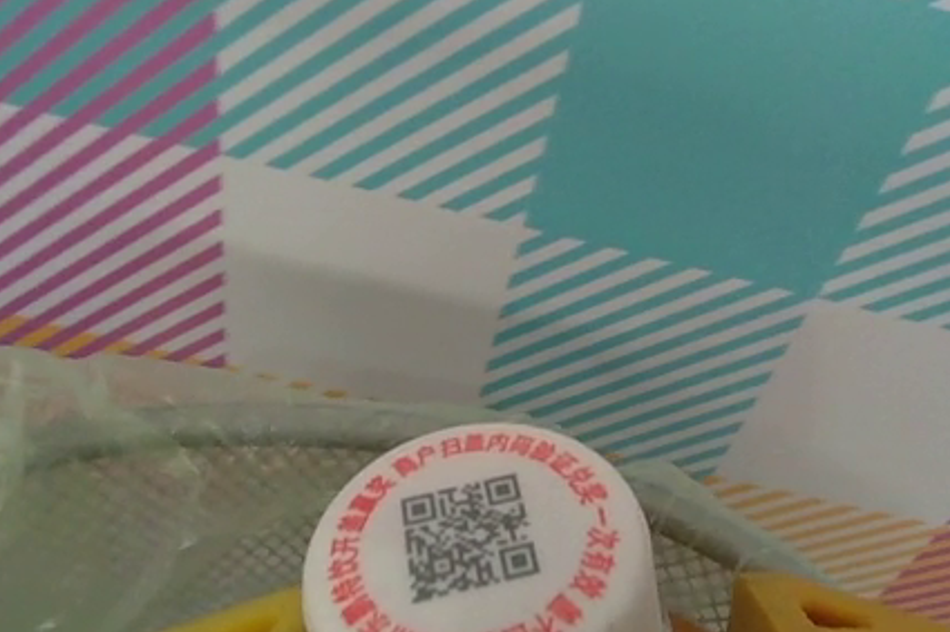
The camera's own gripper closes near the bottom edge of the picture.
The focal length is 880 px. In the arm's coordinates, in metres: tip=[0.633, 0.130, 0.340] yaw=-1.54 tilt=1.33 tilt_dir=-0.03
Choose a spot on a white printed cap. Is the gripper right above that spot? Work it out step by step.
White printed cap: pixel (486, 626)
Going straight down, the gripper lands at: (537, 630)
Offset right in the picture ≈ -0.009 m
Offset up in the picture ≈ -0.012 m
Picture right, in the arm's axes = (cos(yaw), sin(yaw)) = (cos(-1.54), sin(-1.54)) = (0.031, -1.000)
Picture up, in the arm's axes = (-sin(yaw), cos(yaw)) = (1.000, 0.031)
Move = offset right * picture right + offset up * picture up = -0.009 * (0.031, -1.000) + (-0.012) * (1.000, 0.031) = (-0.012, 0.009) m
Target = tip + move = (0.633, 0.130) + (-0.012, 0.009) = (0.621, 0.139) m
Distance to move = sqrt((-0.012)^2 + 0.009^2) = 0.015 m
Lined up (within 0.02 m)? 0.015 < 0.02, so yes
